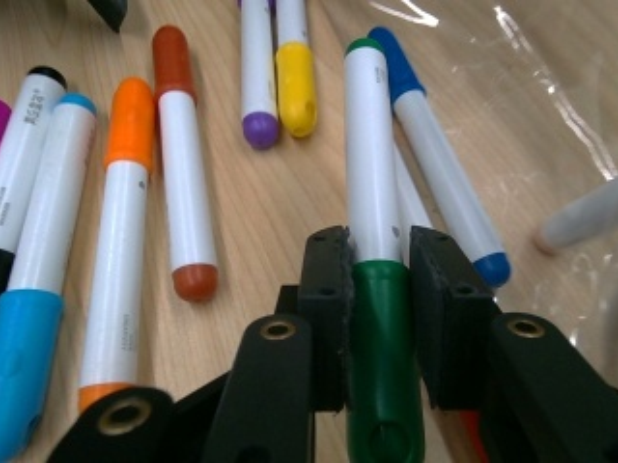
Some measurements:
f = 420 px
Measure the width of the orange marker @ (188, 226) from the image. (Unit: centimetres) 1.3
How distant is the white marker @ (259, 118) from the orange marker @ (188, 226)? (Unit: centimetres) 5.5
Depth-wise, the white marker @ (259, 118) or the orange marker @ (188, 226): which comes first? orange marker
